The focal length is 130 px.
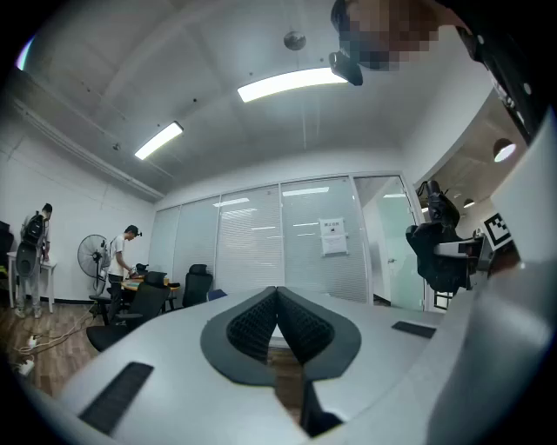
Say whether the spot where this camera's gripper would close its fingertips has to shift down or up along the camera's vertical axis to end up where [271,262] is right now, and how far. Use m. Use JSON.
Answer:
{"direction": "down", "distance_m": 0.450}

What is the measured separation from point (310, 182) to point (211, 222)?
168.2cm

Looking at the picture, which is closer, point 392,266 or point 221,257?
point 392,266

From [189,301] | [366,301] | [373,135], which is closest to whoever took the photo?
[366,301]

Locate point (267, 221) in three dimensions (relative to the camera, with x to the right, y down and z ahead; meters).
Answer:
(-0.120, -0.030, 1.825)

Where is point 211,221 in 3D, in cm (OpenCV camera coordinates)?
(-107.2, -3.6, 204.3)

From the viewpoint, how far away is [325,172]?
180.7cm

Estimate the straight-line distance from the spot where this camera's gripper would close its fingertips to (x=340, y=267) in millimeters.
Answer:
1630

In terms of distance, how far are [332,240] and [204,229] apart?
6.331 ft

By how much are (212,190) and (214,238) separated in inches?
34.59

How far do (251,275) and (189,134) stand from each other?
2.812 meters

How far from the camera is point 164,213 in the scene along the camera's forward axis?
2.402 m

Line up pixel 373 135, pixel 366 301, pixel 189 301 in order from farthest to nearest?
pixel 373 135, pixel 189 301, pixel 366 301

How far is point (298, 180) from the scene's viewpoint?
1.860 m

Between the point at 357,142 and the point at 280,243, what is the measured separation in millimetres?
2106

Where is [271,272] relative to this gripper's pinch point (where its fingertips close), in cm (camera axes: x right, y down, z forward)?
(-7.4, 58.0, 152.4)

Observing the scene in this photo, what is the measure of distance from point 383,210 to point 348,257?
0.839 m

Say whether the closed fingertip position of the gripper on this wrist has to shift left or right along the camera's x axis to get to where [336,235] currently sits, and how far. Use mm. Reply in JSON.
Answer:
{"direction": "right", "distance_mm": 743}

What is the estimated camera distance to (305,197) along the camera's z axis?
178.8 cm

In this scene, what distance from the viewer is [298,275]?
155.1cm

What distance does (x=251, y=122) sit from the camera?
1990mm

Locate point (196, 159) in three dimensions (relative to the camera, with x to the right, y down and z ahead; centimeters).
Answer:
(-184.0, -147.7, 259.3)

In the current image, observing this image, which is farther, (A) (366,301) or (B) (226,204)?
(B) (226,204)

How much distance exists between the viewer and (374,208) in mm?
1555

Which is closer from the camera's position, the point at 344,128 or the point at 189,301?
the point at 189,301

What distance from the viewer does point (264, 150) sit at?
218.1cm

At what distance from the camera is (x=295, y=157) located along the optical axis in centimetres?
199.5
